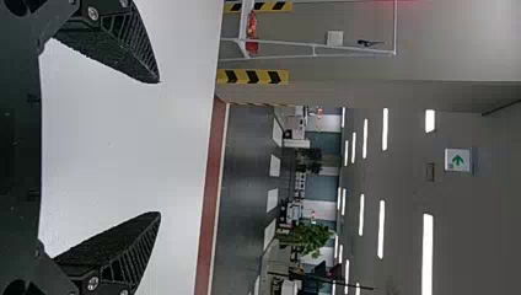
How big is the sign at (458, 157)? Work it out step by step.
Physical size ≈ 23.1 cm
Opposite edges: (458, 149), (458, 171)
Size in pixels = 171 - 149 = 22 px
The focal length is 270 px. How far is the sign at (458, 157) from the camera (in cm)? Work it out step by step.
Distance from the camera = focal length × physical size / size in pixels = 270 × 23.1 / 22 = 283.5 cm
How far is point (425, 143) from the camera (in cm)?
401.4
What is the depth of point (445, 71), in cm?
199.7
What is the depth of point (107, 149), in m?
0.318
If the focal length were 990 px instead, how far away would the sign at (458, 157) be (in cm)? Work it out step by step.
Distance from the camera = focal length × physical size / size in pixels = 990 × 23.1 / 22 = 1039.5 cm
